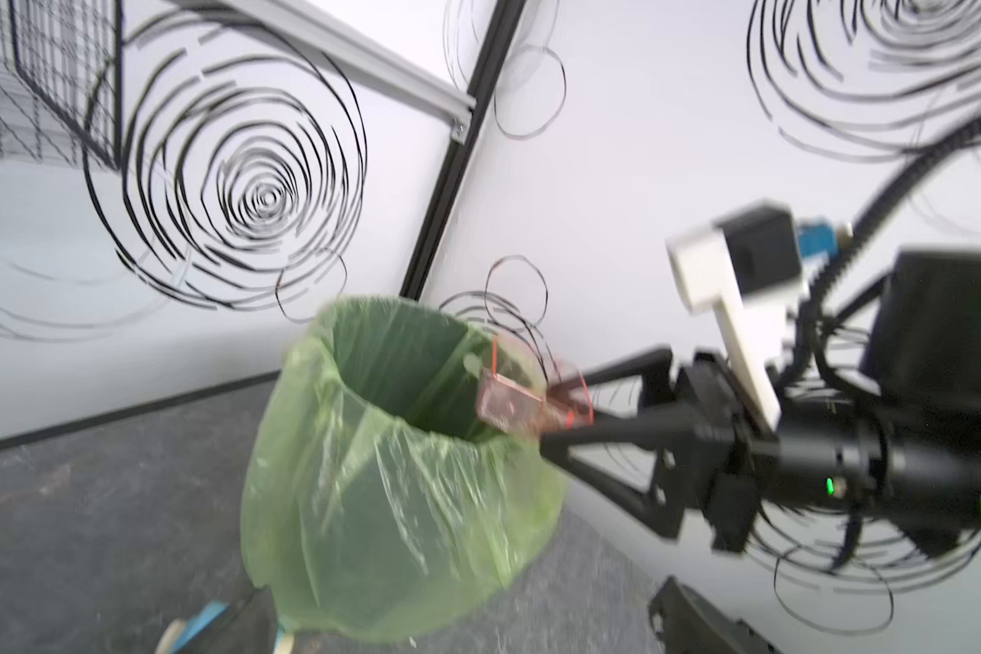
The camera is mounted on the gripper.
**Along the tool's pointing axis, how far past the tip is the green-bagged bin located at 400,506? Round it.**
The green-bagged bin located at 400,506 is 12 centimeters ahead.

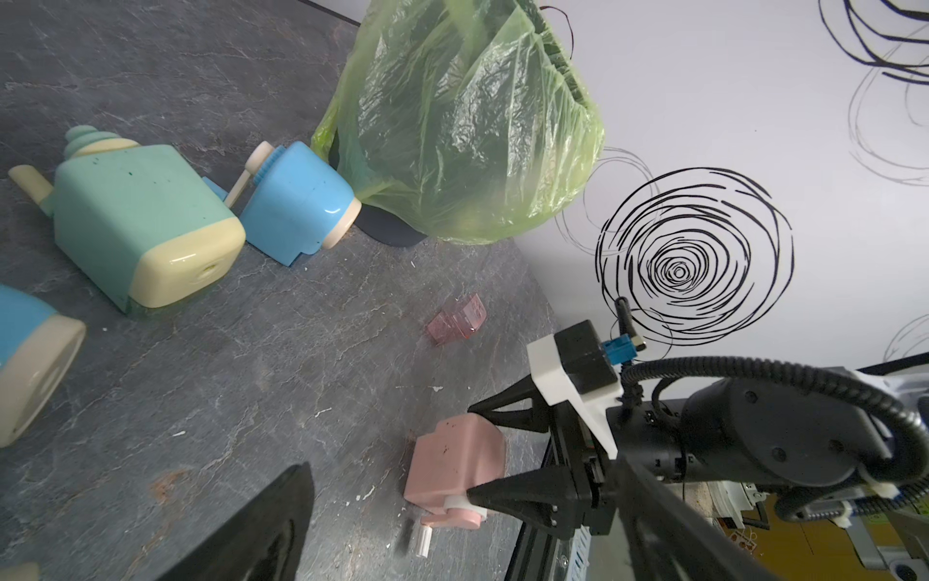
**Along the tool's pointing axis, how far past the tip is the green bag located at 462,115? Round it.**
The green bag located at 462,115 is 18 centimeters ahead.

